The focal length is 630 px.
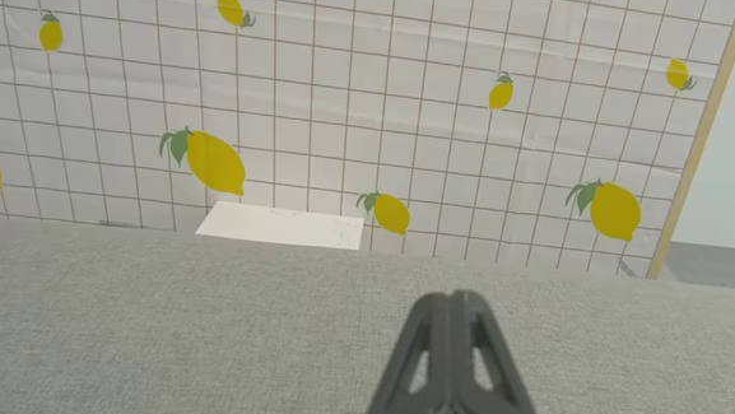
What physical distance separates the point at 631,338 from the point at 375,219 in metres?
0.604

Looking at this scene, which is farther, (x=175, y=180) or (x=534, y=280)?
(x=175, y=180)

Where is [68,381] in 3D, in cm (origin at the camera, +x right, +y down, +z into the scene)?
(-13.2, 7.7, 28.3)

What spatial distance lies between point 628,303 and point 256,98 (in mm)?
610

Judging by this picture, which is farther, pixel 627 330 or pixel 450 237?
pixel 450 237

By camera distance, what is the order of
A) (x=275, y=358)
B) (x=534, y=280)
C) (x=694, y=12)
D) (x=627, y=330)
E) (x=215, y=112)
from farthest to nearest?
(x=215, y=112) → (x=694, y=12) → (x=534, y=280) → (x=627, y=330) → (x=275, y=358)

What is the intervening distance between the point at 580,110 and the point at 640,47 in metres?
0.105

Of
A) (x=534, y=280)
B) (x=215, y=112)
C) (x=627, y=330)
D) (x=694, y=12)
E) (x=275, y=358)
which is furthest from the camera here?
(x=215, y=112)

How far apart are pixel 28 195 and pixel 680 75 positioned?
915 millimetres

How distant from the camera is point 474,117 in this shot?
84.6 centimetres

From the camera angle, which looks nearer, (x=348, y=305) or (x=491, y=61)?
(x=348, y=305)

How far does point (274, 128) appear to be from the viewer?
87.5 cm

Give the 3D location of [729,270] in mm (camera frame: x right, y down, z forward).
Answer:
(665, 114, 1092)

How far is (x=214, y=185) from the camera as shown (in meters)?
0.916

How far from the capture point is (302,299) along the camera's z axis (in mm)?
353

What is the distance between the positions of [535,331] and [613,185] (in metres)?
0.596

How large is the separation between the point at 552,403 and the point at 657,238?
0.702m

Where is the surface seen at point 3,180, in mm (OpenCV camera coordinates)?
(-514, -36, 937)

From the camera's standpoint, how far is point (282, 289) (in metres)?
0.359

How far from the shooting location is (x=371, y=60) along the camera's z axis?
0.827 meters

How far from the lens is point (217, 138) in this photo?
2.911 ft

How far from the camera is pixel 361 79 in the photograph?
838mm

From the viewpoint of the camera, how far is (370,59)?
826 mm
